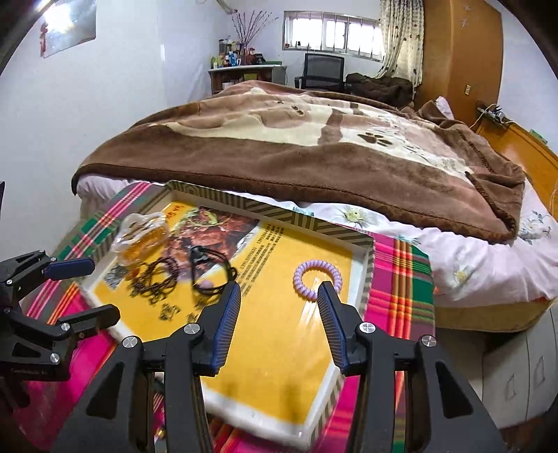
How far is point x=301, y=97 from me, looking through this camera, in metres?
1.10
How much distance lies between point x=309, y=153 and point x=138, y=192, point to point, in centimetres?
43
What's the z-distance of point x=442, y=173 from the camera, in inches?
22
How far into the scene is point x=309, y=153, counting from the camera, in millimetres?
549
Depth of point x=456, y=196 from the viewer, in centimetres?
47
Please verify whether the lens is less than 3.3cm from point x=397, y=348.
no
